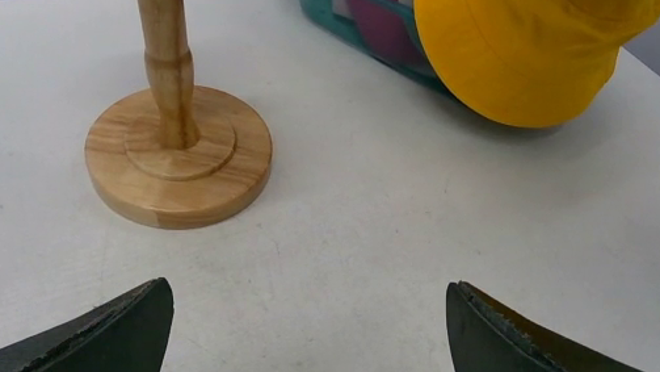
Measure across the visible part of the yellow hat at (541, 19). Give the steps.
True size ≈ 19.1 cm
Edge pixels: (415, 2), (638, 33)
Apparent size = sqrt((638 - 415)^2 + (33 - 2)^2) = 225 px
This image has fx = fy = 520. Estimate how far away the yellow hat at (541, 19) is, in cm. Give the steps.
Depth = focal length * true size / apparent size = 520 * 19.1 / 225 = 44.1 cm
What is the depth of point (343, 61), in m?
0.576
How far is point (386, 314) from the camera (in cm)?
39.1
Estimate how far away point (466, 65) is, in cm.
47.8
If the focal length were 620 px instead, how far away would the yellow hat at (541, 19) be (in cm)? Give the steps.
Depth = focal length * true size / apparent size = 620 * 19.1 / 225 = 52.6 cm
